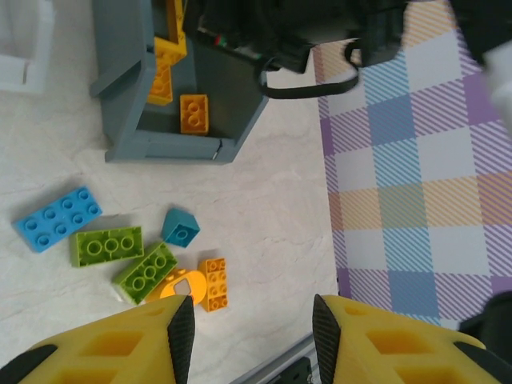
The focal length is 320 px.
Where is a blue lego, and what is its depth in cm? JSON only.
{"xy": [43, 228], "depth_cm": 26.4}
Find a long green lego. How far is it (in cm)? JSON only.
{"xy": [146, 272], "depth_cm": 33.4}
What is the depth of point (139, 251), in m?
0.324
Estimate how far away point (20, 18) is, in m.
0.262
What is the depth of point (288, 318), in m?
0.519
